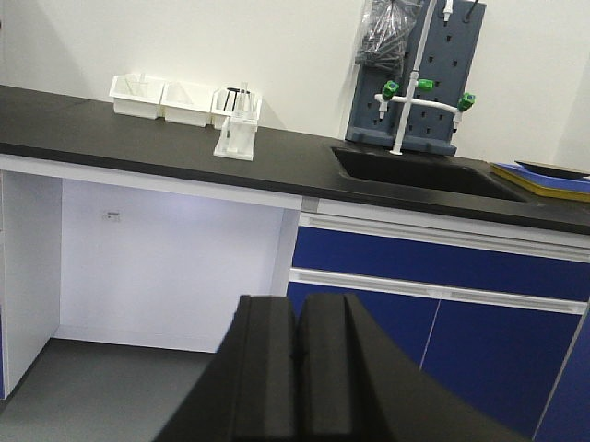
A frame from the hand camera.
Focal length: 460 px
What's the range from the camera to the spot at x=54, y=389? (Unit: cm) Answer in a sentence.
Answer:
The camera is 128.5 cm from the spot at x=54, y=389.
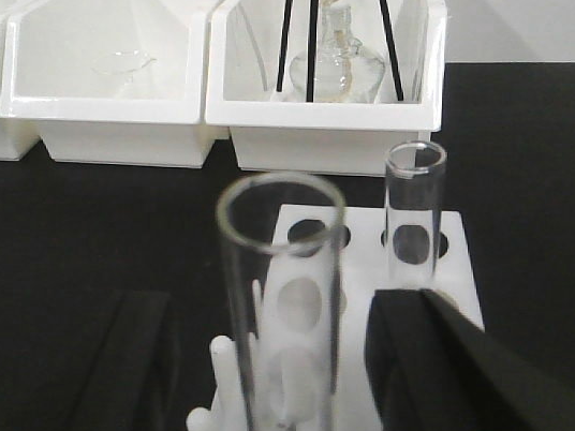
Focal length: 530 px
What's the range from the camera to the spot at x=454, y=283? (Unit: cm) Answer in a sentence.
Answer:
The camera is 17.5 cm from the spot at x=454, y=283.
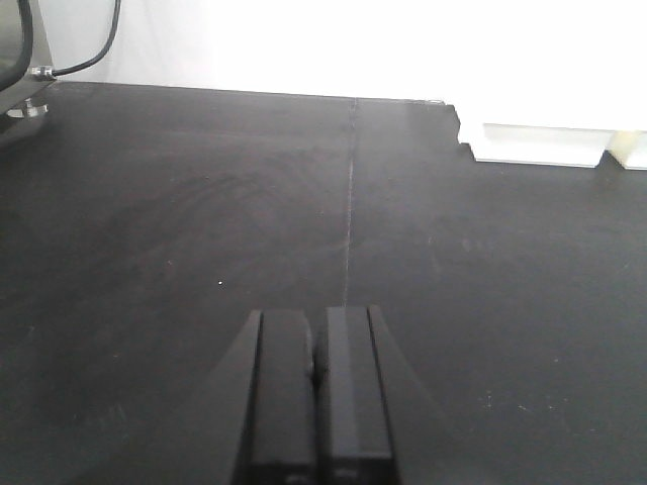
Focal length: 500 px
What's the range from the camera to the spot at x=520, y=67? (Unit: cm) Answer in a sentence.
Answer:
The camera is 68.9 cm from the spot at x=520, y=67.
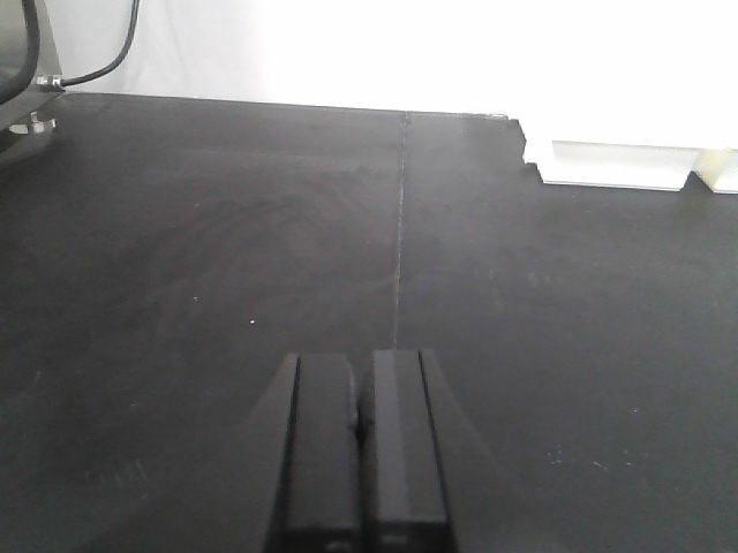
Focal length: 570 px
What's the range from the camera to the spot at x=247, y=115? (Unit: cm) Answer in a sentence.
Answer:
The camera is 70.2 cm from the spot at x=247, y=115.
